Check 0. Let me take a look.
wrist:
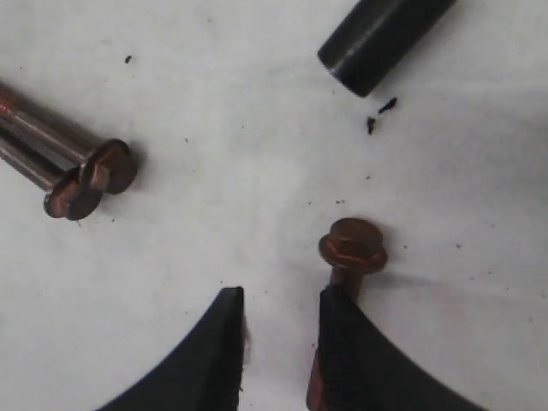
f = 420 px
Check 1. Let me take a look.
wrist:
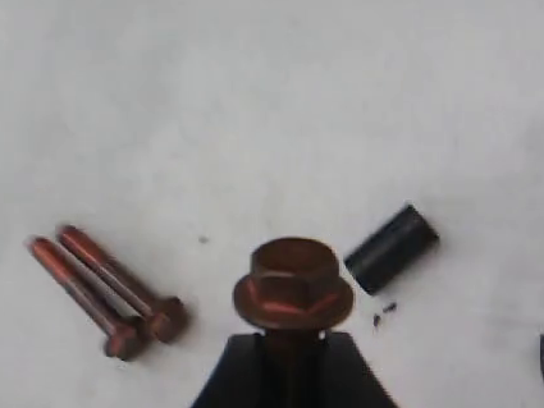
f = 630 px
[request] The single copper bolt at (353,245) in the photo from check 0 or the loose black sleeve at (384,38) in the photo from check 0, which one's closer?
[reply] the loose black sleeve
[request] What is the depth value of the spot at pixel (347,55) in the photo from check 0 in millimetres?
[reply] 103 millimeters
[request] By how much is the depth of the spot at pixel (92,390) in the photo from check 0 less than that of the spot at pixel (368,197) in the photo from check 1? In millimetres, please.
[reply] 56 millimeters
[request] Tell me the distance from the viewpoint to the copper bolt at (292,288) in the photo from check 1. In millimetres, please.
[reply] 91 millimeters
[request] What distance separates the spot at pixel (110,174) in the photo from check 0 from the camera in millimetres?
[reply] 140 millimeters
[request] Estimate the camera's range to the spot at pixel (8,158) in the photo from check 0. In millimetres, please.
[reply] 155 millimeters
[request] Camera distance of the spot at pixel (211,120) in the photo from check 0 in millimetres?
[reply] 139 millimeters
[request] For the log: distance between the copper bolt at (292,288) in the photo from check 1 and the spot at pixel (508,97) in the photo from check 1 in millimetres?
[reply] 182 millimeters
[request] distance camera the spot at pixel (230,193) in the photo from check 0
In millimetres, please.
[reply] 145 millimeters
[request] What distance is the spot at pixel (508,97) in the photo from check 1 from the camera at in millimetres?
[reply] 241 millimeters
